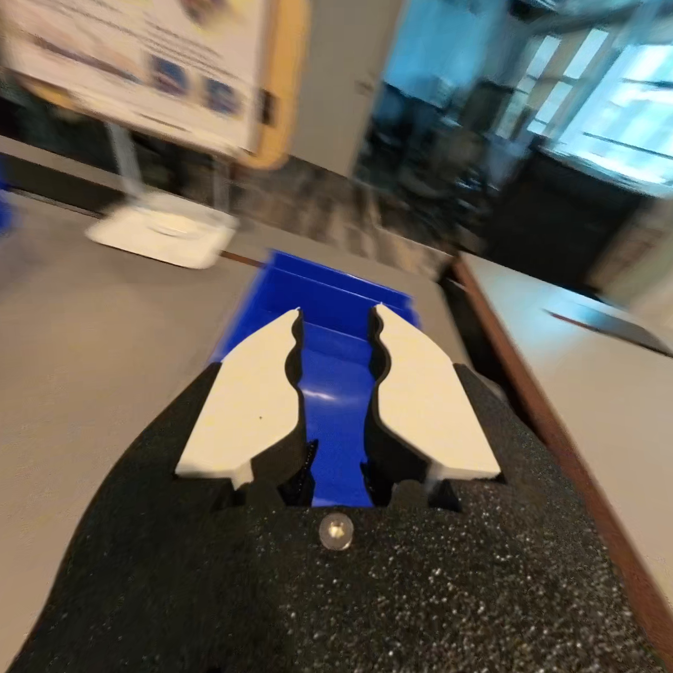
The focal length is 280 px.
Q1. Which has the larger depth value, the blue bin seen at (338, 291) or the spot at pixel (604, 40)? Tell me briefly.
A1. Probably the spot at pixel (604, 40).

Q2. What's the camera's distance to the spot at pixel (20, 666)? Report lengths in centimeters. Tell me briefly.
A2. About 3.8 cm from the camera.

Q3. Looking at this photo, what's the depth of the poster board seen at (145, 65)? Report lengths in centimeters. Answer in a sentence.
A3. It's roughly 37.1 cm from the lens.

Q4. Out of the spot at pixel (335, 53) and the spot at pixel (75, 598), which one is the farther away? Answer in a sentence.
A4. The spot at pixel (335, 53), it's more distant.

